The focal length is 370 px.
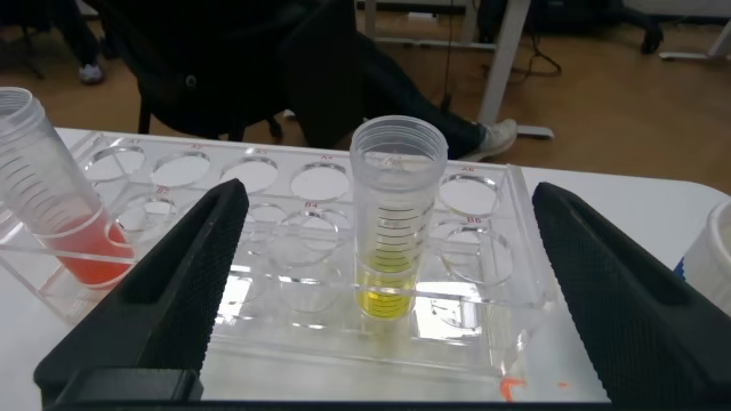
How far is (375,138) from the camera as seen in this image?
0.405 ft

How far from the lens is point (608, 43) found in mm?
2360

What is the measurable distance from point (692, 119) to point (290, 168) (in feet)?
7.330

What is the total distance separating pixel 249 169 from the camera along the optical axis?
19.1cm

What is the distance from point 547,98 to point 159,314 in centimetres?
209.8

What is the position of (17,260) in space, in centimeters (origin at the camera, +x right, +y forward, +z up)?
(-21.6, 23.0, -3.2)

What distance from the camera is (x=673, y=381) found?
3.06 inches

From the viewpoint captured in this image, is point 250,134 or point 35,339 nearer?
point 35,339

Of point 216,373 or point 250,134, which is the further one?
point 250,134

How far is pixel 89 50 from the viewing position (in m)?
1.883

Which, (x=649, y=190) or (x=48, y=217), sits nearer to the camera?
(x=48, y=217)

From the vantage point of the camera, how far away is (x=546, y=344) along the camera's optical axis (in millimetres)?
196

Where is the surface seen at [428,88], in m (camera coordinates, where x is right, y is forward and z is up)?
(0.346, 1.935, 0.632)

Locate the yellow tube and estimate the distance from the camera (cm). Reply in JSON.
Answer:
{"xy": [394, 217], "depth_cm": 12.7}

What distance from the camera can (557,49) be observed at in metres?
2.281

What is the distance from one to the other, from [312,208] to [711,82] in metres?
2.709

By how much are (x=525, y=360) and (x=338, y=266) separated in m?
0.109

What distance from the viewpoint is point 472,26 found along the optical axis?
7.393 ft
